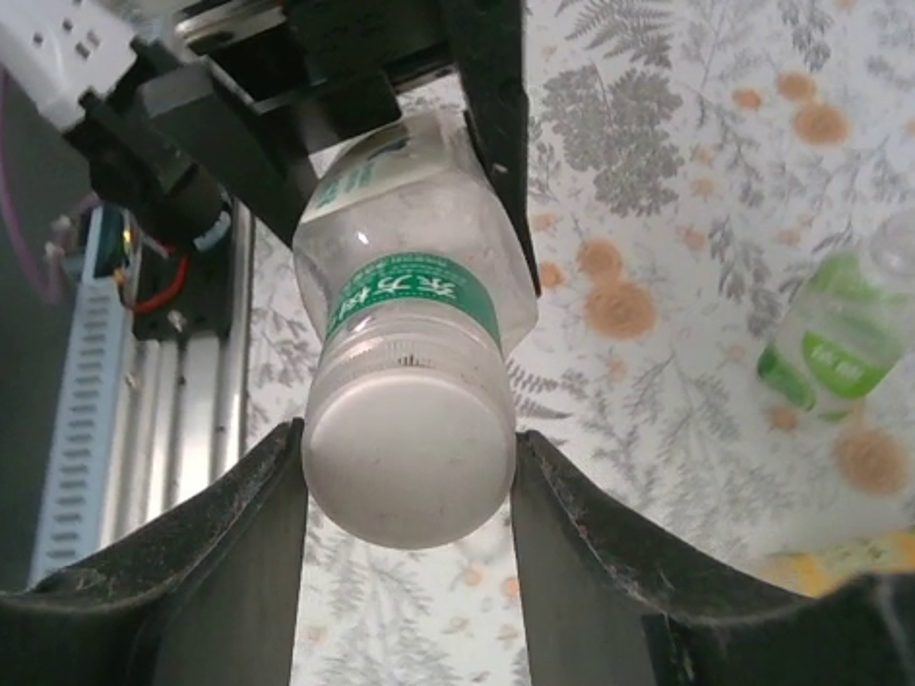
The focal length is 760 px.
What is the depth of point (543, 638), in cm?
11.3
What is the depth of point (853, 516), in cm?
43.2
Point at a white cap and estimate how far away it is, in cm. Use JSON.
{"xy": [410, 417], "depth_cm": 13.2}
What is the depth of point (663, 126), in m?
0.579
